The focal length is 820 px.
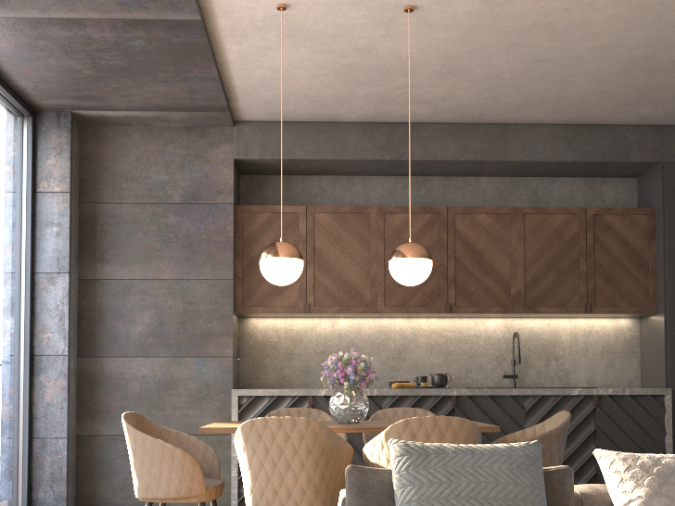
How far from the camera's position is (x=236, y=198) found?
266 inches

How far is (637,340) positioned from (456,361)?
5.10 ft

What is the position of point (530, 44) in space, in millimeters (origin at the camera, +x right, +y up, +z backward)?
(1181, 1264, -5184)

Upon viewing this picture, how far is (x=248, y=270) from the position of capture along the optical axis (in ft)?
21.5

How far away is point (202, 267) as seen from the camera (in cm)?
640

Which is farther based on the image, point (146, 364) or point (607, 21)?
point (146, 364)

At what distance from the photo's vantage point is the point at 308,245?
21.6 feet

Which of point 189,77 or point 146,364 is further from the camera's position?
point 146,364

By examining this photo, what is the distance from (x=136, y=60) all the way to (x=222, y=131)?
134 centimetres

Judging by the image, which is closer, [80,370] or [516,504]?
[516,504]

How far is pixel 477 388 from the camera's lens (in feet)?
20.3

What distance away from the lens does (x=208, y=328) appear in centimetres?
632

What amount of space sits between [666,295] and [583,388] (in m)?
1.03

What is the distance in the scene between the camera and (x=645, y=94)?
604cm

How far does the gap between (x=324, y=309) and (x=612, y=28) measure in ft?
9.48

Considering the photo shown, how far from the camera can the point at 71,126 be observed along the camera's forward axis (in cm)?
623

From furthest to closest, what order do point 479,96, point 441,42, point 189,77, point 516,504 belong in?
point 479,96 > point 189,77 > point 441,42 > point 516,504

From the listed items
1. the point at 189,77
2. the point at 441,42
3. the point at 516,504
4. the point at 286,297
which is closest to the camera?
the point at 516,504

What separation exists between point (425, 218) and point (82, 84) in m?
2.74

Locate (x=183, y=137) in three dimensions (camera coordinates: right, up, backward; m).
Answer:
(-1.20, 0.89, -6.56)

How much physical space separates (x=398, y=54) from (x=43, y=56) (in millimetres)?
2197

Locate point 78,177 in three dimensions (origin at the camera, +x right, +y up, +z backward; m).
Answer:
(-2.00, 0.57, -6.46)

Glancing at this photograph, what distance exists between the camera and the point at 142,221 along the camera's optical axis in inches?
254
